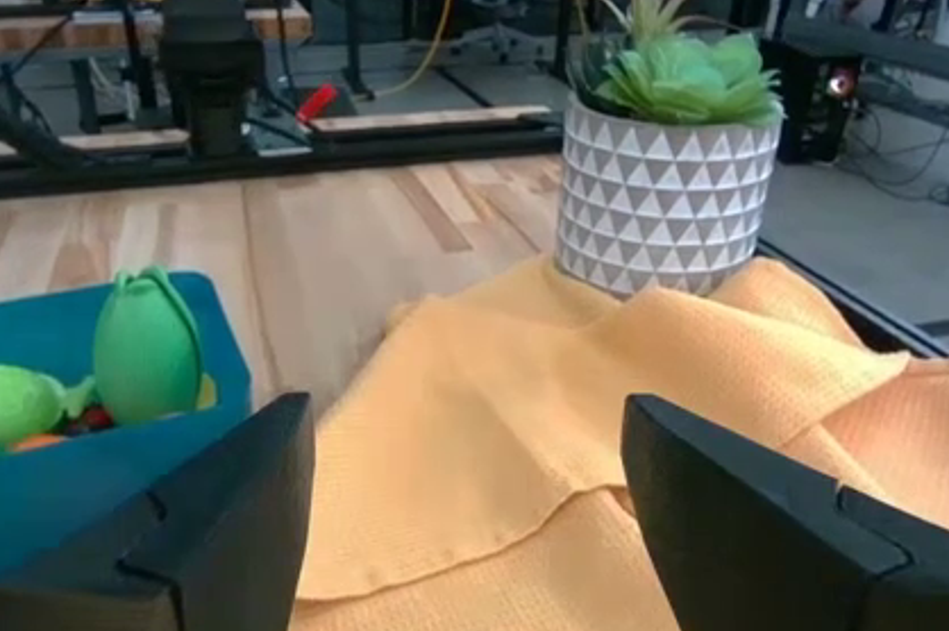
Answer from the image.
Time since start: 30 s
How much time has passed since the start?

30 seconds have passed since the start.

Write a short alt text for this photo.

Robot gripper view of a crumpled cloth, a potted succulent and a blue bin on a wooden table.

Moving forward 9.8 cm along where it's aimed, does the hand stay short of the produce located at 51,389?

yes

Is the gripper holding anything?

No, the gripper's fingers are open with nothing held between them.

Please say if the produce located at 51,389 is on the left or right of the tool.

left

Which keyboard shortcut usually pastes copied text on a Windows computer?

Ctrl+V

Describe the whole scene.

A wooden tabletop is seen between two dark gripper fingers, with a rumpled yellow-orange cloth spread across it. A green succulent in a grey and white triangle-patterned pot stands at the back of the cloth, and a blue bin of colourful toy-like produce sits on the left. Behind the table are cables, dark equipment and a grey floor.

